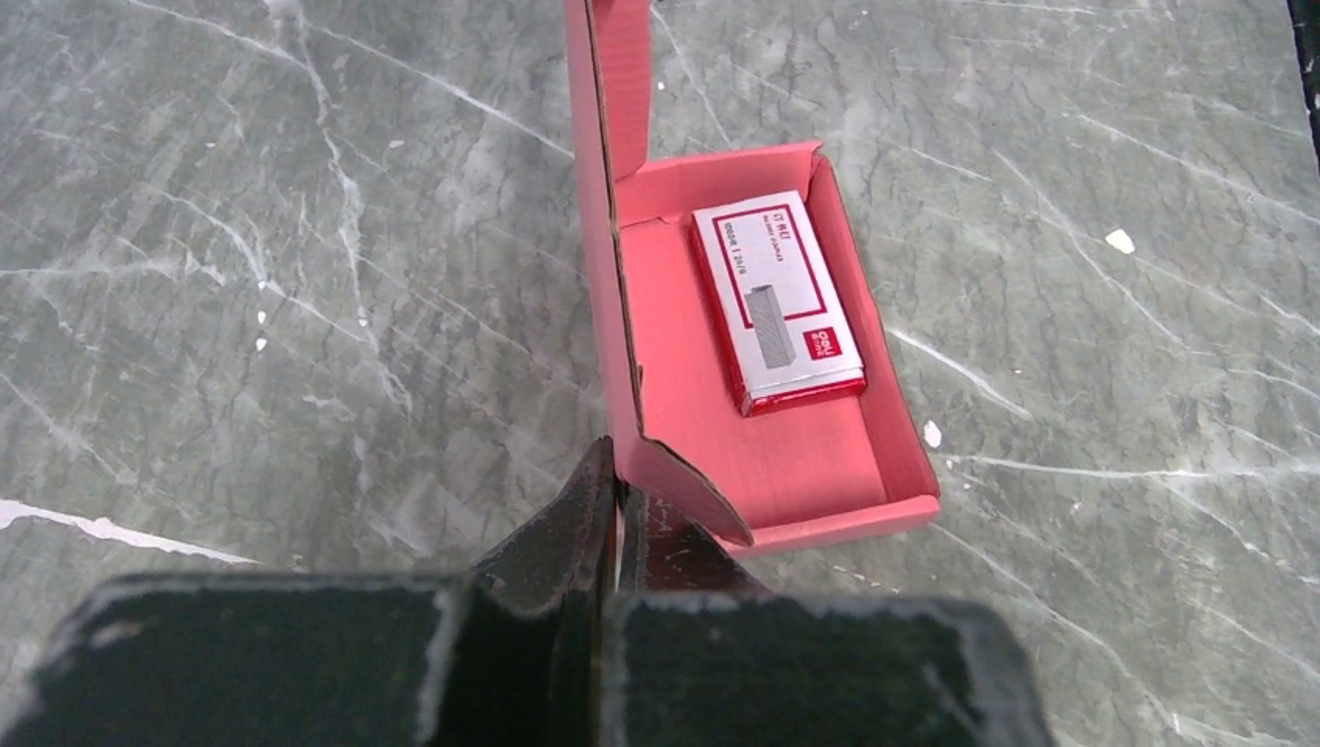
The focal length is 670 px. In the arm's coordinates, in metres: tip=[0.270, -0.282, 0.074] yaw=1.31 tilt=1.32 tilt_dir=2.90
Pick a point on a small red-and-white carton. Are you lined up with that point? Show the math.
Small red-and-white carton: at (772, 301)
Spot straight below the gripper: (648, 519)
Offset right in the image: about 0.040 m
Offset up in the image: about 0.064 m
Image right, in the arm's axes = (cos(yaw), sin(yaw)) = (cos(1.31), sin(1.31)) = (0.258, 0.966)
Image up, in the arm's axes = (-sin(yaw), cos(yaw)) = (-0.966, 0.258)
Move = offset right * image right + offset up * image up = 0.040 * (0.258, 0.966) + 0.064 * (-0.966, 0.258) = (-0.052, 0.055) m
Goal = tip + move = (0.270, -0.282) + (-0.052, 0.055) = (0.218, -0.227) m
Length of the move = sqrt((-0.052)^2 + 0.055^2) = 0.076 m
Lined up (within 0.02 m)? 0.076 >= 0.02, so no
